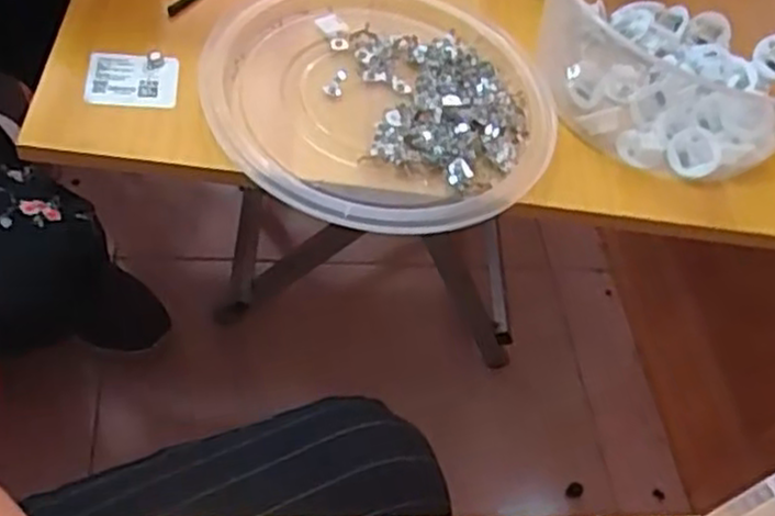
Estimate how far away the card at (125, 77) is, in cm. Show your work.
Edge pixels: (85, 77), (178, 82)
Real span ≈ 6.2 cm
Span in the image = √((178 − 85)² + (82 − 77)²) = 93 px
Focal length ≈ 800 px
Depth = focal length × real span ÷ span in the image = 800 × 6.2 ÷ 93 = 53.3 cm
